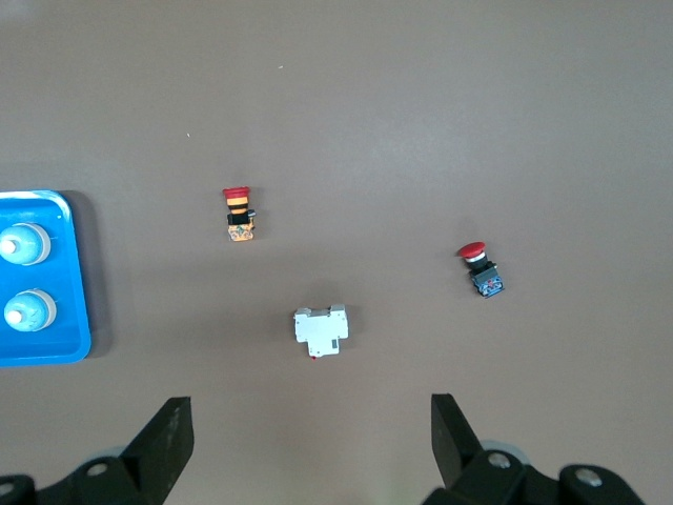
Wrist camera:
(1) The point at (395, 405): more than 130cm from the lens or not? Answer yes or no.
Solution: No.
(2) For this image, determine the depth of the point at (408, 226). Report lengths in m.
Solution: The point at (408, 226) sits about 0.612m away.
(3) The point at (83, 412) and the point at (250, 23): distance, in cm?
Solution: The distance is about 66.5cm.
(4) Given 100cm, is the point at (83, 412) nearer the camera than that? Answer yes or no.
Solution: Yes.
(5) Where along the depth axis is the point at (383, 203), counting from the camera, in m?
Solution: It's roughly 0.607m from the lens.
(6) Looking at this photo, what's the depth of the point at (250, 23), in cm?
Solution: Roughly 57.0cm.
